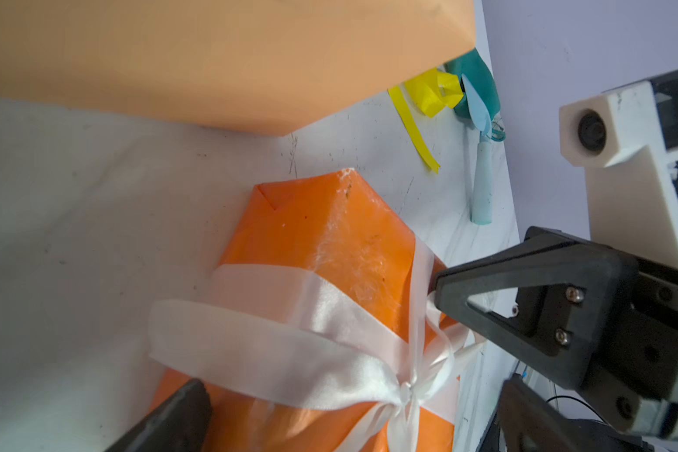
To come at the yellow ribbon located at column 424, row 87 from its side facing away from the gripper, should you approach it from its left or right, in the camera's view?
right

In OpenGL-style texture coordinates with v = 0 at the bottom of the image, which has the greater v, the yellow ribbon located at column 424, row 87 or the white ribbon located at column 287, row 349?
the yellow ribbon

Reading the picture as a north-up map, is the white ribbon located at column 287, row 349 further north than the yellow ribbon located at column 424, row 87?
no

